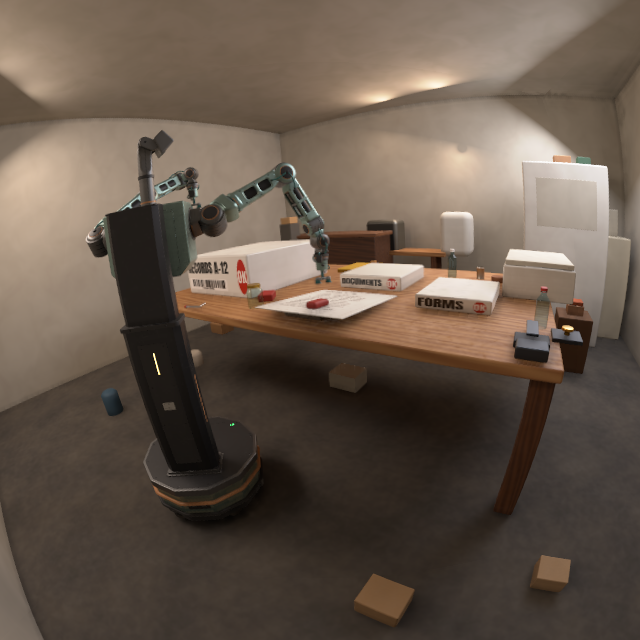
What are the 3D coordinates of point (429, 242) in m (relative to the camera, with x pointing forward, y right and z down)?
(3.942, 1.392, -0.985)

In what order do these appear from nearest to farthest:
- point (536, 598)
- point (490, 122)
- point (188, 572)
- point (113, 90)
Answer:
point (536, 598) → point (188, 572) → point (113, 90) → point (490, 122)

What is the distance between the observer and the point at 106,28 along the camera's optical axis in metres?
1.13

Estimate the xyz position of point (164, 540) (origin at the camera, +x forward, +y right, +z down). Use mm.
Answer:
(1102, -682, 967)

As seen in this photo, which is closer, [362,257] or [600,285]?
[600,285]

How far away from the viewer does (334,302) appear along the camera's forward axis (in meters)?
1.64

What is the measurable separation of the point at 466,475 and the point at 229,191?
4.19m

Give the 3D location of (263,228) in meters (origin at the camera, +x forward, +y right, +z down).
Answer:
(4.738, -0.845, -1.368)

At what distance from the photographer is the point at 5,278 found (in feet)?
6.57

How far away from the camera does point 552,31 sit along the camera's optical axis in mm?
1269

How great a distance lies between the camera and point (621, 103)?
1824mm

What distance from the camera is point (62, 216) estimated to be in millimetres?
2400

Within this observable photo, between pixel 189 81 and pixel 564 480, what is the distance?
155.59 inches

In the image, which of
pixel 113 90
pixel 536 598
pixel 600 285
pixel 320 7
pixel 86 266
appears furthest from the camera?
pixel 86 266

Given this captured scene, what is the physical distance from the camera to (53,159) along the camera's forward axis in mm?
2174

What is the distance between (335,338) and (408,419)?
0.93m

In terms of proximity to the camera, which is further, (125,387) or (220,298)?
(125,387)

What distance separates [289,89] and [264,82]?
358mm

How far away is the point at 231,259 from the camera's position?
2.01 metres

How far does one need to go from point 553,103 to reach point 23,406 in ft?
20.76

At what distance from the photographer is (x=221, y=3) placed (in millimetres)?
1241

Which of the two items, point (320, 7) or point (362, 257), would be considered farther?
point (362, 257)

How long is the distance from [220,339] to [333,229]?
7.659 feet
